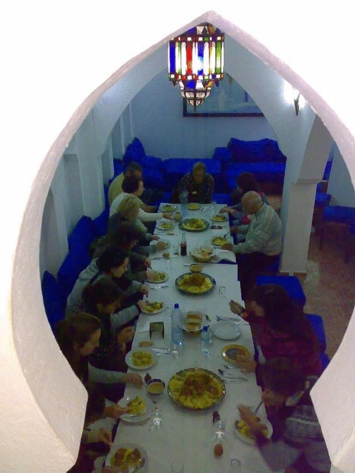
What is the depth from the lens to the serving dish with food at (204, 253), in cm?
503.9
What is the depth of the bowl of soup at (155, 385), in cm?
313.5
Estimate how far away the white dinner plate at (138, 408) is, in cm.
291.0
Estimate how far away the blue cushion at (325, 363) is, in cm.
371.7
